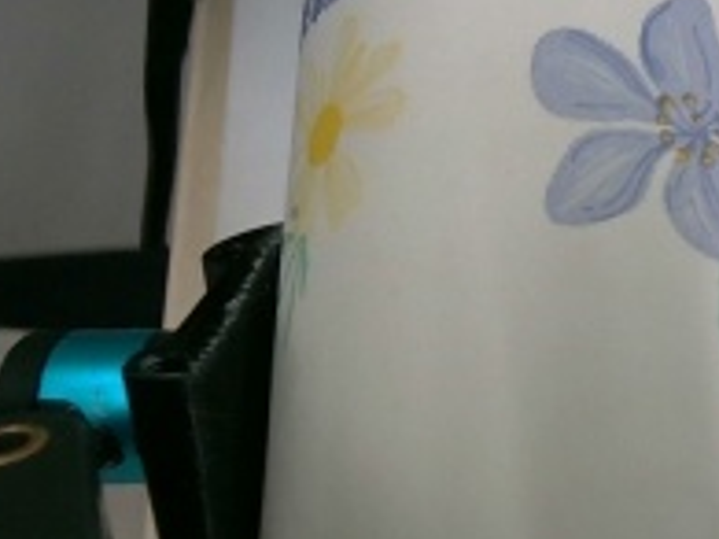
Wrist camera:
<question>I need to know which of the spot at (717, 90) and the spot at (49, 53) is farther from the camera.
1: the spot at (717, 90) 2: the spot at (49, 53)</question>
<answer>2: the spot at (49, 53)</answer>
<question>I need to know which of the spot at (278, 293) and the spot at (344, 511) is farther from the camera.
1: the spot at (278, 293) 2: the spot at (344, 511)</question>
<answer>1: the spot at (278, 293)</answer>
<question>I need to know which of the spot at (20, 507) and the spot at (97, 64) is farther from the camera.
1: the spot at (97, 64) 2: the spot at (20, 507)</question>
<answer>1: the spot at (97, 64)</answer>
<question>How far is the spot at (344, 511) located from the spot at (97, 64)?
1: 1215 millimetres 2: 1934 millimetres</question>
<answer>1: 1215 millimetres</answer>
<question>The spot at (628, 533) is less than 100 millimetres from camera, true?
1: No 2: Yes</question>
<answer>2: Yes</answer>
